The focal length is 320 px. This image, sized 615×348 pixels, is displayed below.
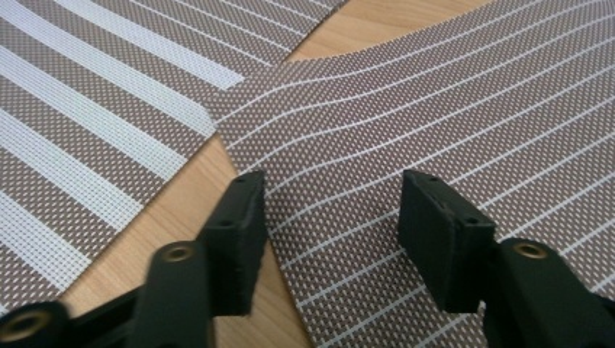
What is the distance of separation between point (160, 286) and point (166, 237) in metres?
0.058

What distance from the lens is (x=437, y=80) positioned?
0.143 m

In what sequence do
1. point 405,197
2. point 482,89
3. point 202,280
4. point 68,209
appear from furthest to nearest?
point 482,89 → point 68,209 → point 405,197 → point 202,280

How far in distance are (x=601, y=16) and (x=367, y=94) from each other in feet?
0.455

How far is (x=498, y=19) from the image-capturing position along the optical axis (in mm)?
164

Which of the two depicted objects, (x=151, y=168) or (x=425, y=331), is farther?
(x=151, y=168)

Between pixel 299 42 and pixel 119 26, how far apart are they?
91 mm

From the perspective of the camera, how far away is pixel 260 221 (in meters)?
0.083

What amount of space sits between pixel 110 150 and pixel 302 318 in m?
0.096

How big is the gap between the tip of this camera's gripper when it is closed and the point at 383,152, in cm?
2.9

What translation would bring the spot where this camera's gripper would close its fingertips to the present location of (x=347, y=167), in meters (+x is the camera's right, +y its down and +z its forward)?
(0.007, -0.009, 0.009)

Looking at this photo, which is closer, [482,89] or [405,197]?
[405,197]

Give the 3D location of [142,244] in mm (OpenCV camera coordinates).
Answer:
(-56, 24, 107)

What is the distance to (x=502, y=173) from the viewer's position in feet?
0.396

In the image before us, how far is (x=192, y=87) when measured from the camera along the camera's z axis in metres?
0.139

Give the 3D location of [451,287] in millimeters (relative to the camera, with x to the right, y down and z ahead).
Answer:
(32, 25, 69)

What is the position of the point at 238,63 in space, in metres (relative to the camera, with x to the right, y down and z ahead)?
(-0.032, -0.051, 0.146)

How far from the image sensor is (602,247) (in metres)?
0.107

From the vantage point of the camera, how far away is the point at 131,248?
106mm

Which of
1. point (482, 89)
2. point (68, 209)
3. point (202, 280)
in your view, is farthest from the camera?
point (482, 89)

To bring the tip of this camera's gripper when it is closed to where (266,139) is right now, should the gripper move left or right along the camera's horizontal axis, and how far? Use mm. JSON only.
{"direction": "left", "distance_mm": 25}

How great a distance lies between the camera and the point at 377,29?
16.0 centimetres

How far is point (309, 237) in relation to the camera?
109 mm

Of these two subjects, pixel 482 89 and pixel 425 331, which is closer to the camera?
pixel 425 331

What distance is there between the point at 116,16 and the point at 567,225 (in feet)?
0.720

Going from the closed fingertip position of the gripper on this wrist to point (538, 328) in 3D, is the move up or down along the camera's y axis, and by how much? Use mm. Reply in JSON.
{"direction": "down", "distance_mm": 17}

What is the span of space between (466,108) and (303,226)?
88 mm
